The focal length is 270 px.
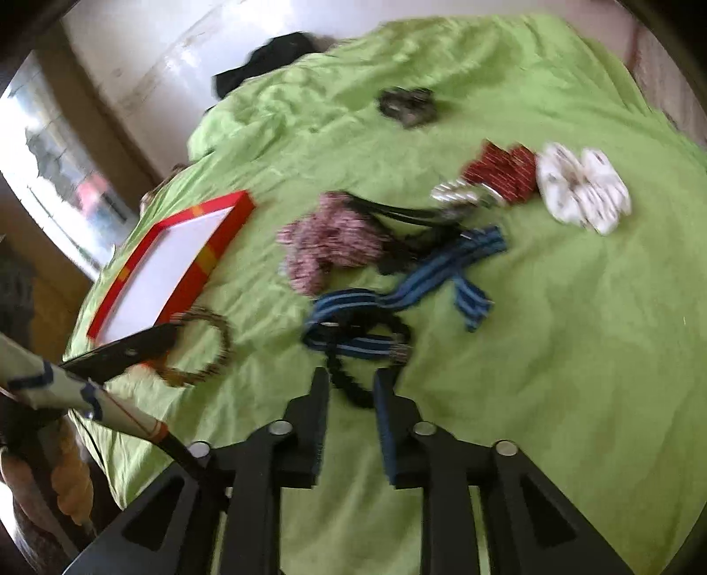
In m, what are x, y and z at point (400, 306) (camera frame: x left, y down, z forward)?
(-0.034, 0.001, 0.176)

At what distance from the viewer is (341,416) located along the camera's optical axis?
0.138 m

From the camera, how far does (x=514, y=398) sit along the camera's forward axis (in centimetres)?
11.0

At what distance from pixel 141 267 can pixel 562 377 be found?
1.890ft

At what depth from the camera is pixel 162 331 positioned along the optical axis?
14.6 cm

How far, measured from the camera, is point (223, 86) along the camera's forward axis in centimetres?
54.3

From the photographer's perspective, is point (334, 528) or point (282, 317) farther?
point (282, 317)

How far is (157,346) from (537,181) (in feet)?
1.031

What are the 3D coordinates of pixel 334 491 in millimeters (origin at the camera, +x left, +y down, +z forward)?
(7, 92, 112)

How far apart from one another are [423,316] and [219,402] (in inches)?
5.97

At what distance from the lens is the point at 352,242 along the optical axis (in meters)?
0.194

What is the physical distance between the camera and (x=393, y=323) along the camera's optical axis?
16.5 cm

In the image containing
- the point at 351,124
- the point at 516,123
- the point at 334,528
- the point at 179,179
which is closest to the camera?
the point at 334,528

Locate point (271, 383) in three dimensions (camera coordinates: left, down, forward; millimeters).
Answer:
(50, 51, 166)

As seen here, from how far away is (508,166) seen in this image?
0.618 ft

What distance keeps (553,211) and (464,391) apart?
160mm

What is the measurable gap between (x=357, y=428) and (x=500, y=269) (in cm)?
13.4

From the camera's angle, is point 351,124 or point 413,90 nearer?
point 413,90

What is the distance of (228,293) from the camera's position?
9.84 inches

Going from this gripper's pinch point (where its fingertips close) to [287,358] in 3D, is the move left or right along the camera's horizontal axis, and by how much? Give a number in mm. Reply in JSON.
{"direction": "left", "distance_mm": 42}

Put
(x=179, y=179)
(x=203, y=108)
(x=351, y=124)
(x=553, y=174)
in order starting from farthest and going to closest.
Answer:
(x=203, y=108)
(x=179, y=179)
(x=351, y=124)
(x=553, y=174)

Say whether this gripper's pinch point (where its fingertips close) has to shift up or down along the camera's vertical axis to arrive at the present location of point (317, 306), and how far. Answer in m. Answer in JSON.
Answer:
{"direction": "up", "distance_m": 0.036}

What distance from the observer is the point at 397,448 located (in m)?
0.071

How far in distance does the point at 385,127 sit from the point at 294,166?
16.2 cm

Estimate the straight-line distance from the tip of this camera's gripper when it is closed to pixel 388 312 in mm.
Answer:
59

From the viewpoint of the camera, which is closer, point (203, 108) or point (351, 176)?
point (351, 176)

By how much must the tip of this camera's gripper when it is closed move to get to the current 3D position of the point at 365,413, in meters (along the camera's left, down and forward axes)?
(-0.008, 0.020, 0.006)
